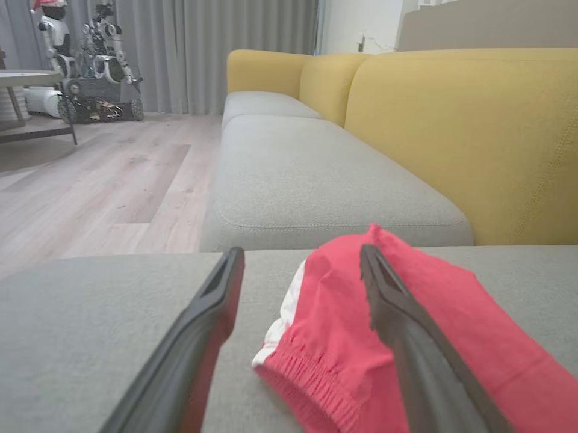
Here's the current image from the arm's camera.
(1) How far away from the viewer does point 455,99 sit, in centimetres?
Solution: Approximately 73.4 cm.
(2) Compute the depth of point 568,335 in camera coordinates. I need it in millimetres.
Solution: Approximately 256 mm.
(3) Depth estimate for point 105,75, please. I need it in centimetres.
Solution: Approximately 277.2 cm.
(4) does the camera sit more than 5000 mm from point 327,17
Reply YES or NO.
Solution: NO.
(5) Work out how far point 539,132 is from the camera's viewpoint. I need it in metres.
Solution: Approximately 0.519 m.
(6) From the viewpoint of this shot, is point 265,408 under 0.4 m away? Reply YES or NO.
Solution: YES.
